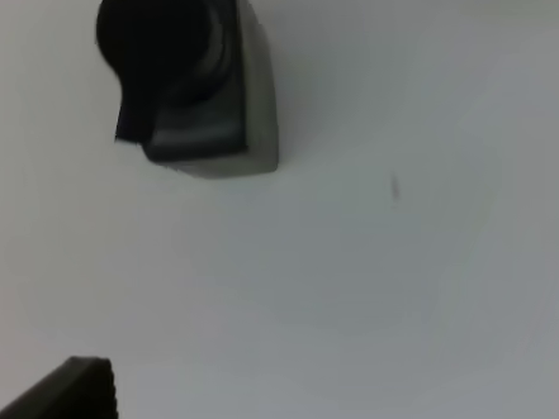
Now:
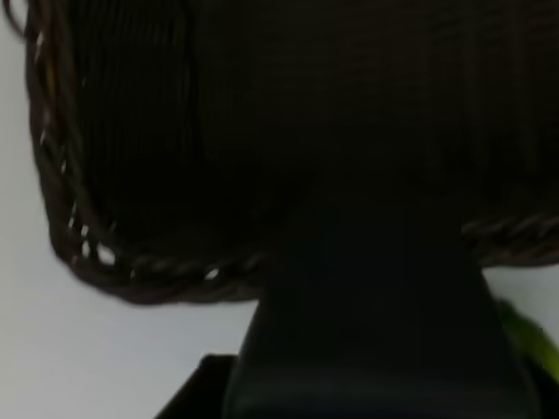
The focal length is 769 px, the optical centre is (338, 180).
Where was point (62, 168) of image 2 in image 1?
out of view
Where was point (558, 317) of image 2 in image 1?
out of view
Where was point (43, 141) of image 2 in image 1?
out of view
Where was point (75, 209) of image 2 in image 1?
out of view
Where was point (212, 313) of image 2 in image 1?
out of view
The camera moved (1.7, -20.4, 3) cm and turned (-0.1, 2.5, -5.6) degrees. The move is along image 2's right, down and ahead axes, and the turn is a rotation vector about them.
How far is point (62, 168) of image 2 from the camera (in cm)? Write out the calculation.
Same point in image 1: out of view, so can't triangulate
Depth by eye ≈ 23.0 cm
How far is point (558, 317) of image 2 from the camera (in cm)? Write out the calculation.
Same point in image 1: out of view, so can't triangulate
Depth by eye ≈ 31.9 cm
